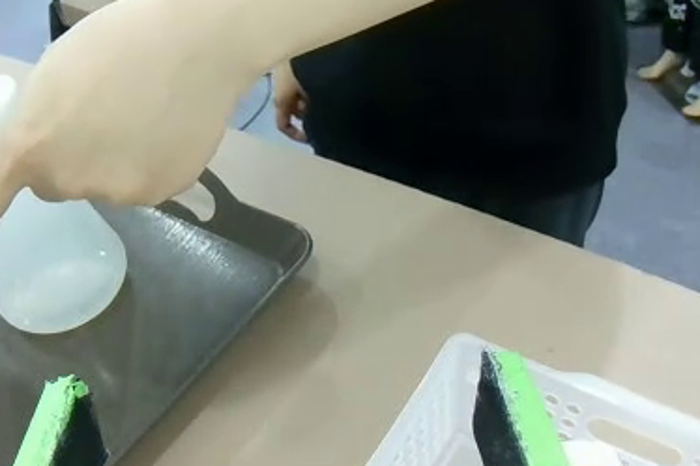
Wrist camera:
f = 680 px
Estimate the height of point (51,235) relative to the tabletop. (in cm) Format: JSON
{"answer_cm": 8.4}
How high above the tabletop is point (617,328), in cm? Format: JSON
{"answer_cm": 0.0}
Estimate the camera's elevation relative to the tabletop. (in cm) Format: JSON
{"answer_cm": 35.2}
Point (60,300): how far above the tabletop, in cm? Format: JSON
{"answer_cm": 3.5}
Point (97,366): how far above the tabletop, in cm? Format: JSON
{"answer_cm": 0.0}
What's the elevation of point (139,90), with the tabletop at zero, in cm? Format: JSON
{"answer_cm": 22.2}
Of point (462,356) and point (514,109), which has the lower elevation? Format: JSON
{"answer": "point (514,109)"}
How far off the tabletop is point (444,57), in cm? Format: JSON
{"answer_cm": 7.8}
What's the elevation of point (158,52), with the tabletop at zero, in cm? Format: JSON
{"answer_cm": 23.3}
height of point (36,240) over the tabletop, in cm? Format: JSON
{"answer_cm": 8.6}
